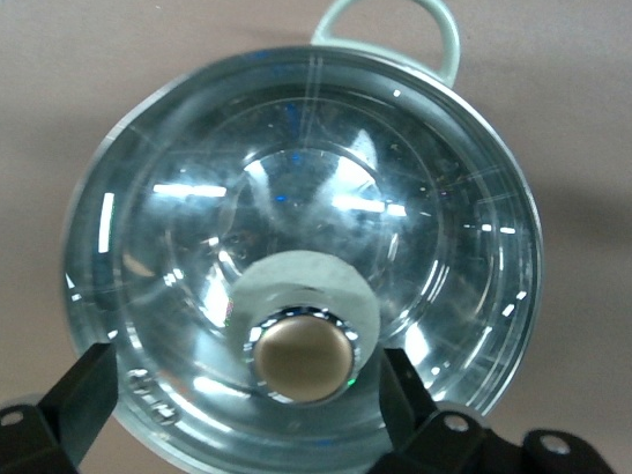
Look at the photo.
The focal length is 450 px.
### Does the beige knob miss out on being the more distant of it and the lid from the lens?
Yes

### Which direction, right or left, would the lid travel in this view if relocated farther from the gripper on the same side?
Right

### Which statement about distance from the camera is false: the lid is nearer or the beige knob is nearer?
The lid is nearer

